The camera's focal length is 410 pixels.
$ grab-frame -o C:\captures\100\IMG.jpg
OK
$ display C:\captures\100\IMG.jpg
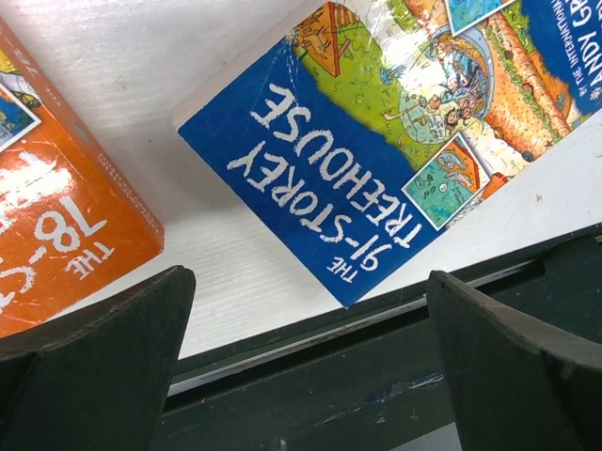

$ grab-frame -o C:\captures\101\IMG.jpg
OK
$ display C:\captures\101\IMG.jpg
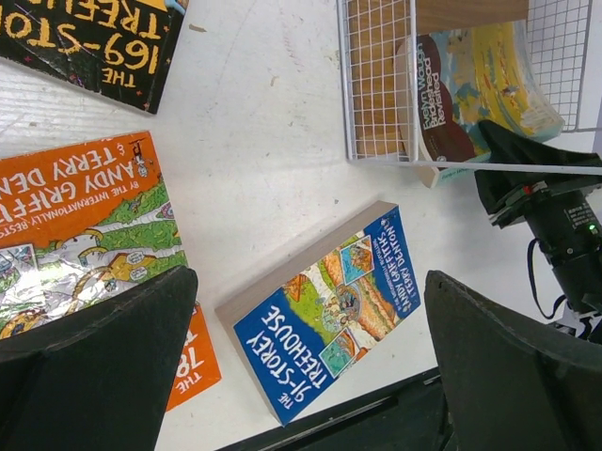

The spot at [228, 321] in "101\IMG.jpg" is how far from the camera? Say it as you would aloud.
Thirty-two centimetres.
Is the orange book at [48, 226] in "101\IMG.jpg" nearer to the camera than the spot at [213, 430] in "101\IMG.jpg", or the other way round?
The orange book at [48, 226] in "101\IMG.jpg".
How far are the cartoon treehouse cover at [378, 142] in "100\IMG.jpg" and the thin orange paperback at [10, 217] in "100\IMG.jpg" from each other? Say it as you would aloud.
Fifteen centimetres.
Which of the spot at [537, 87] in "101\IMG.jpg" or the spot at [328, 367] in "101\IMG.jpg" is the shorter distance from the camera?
The spot at [328, 367] in "101\IMG.jpg".
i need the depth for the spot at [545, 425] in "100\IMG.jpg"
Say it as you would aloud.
Seven centimetres.
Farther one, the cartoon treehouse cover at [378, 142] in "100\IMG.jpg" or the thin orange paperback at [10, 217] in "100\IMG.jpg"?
The cartoon treehouse cover.
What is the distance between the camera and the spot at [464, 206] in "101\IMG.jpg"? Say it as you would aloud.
Fifty centimetres.
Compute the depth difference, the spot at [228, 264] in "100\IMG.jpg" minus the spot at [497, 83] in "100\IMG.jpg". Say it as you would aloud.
Three centimetres.
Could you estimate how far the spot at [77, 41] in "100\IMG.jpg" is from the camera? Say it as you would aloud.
Fifteen centimetres.
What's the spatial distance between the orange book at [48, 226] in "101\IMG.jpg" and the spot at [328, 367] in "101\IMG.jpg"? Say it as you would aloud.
Twenty-six centimetres.
